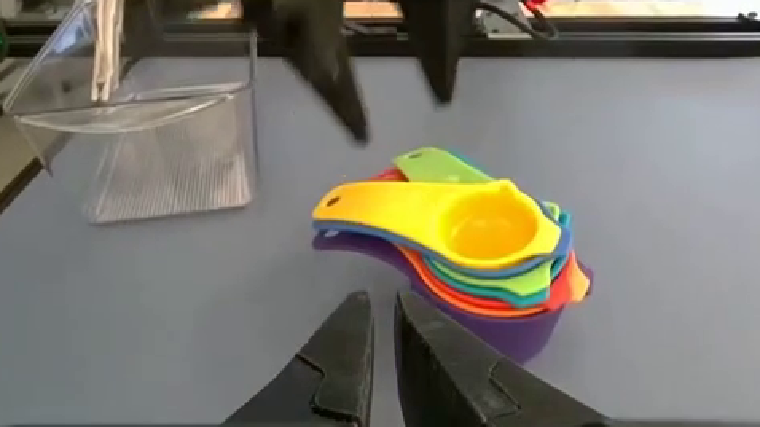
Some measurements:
The longest side of the yellow handle located at 478,225 is approximately 10.2 centimetres.
Measured from the camera, the yellow handle located at 478,225 is 26.6 centimetres away.
